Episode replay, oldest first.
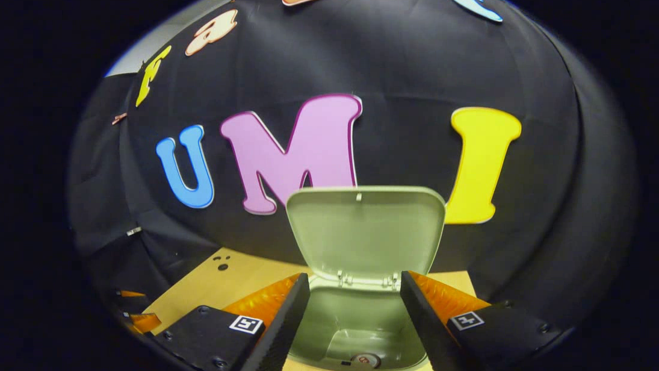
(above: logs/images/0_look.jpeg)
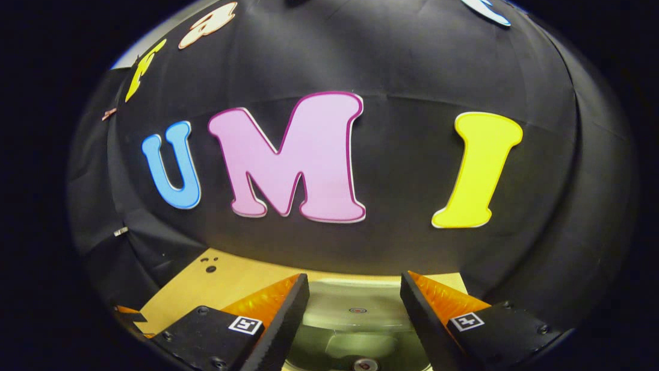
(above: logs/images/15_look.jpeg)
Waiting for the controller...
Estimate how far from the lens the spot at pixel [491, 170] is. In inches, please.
10.9
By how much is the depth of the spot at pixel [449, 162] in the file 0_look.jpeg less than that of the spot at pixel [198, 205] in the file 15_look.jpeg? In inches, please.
7.6
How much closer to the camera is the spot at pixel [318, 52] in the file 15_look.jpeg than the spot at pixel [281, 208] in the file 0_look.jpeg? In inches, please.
8.4
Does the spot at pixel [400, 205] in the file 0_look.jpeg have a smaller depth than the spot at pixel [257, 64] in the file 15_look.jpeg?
Yes
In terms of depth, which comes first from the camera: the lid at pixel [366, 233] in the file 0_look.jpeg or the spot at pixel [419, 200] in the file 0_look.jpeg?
spot at pixel [419, 200] in the file 0_look.jpeg
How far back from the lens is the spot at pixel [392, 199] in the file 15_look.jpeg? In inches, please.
14.5
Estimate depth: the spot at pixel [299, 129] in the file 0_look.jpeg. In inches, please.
14.4
